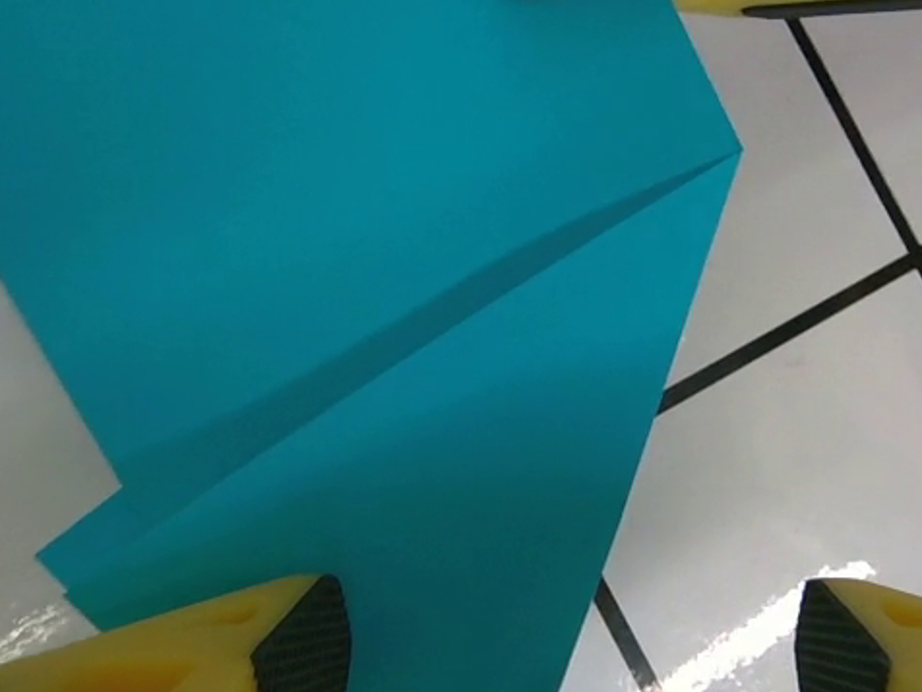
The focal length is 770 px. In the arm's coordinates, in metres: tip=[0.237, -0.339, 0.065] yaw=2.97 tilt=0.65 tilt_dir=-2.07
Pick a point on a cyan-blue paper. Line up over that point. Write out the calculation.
Cyan-blue paper: at (343, 221)
Going straight down, the gripper lands at: (502, 553)
Error right in the picture ~ -0.029 m
Error up in the picture ~ 0.050 m
Picture right, in the arm's axes = (cos(yaw), sin(yaw)) = (cos(2.97), sin(2.97)) = (-0.985, 0.171)
Picture up, in the arm's axes = (-sin(yaw), cos(yaw)) = (-0.171, -0.985)
Move = error right * picture right + error up * picture up = -0.029 * (-0.985, 0.171) + 0.050 * (-0.171, -0.985) = (0.020, -0.054) m
Goal = tip + move = (0.237, -0.339) + (0.020, -0.054) = (0.257, -0.393) m
Distance to move = sqrt(0.020**2 + (-0.054)**2) = 0.058 m
Lined up before moving (within 0.02 m)? 0.058 >= 0.02, so no
